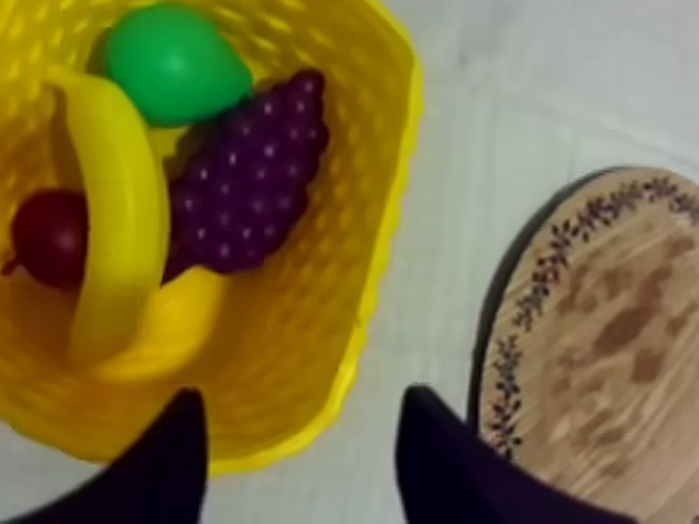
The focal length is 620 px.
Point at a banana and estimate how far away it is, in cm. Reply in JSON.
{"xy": [123, 228], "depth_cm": 25.7}
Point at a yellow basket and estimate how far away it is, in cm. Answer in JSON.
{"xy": [392, 212], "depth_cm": 25.3}
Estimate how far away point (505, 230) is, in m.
0.379
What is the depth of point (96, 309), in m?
0.263
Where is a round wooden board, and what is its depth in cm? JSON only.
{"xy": [631, 341], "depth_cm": 37.7}
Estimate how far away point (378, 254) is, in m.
0.249
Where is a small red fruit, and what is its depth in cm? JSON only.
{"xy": [50, 236], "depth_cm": 27.8}
